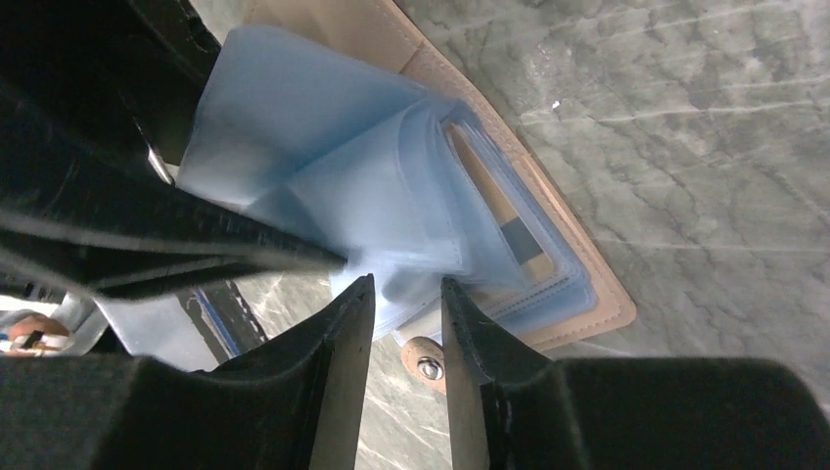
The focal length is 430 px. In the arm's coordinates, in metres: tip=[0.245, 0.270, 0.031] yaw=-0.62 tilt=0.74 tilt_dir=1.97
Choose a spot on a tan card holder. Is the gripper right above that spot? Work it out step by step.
Tan card holder: pixel (364, 28)
Spot straight below the gripper: (409, 284)
Error right in the picture ≈ -0.032 m
Error up in the picture ≈ 0.081 m
Picture right, in the arm's axes = (cos(yaw), sin(yaw)) = (cos(-0.62), sin(-0.62)) = (0.814, -0.581)
Picture up, in the arm's axes = (-sin(yaw), cos(yaw)) = (0.581, 0.814)
Move = error right × picture right + error up × picture up = -0.032 × (0.814, -0.581) + 0.081 × (0.581, 0.814) = (0.021, 0.085) m
New position = tip + move = (0.245, 0.270) + (0.021, 0.085) = (0.266, 0.355) m
Distance to move = √(0.021² + 0.085²) = 0.088 m
Lined up (within 0.02 m)? 0.088 ≥ 0.02, so no
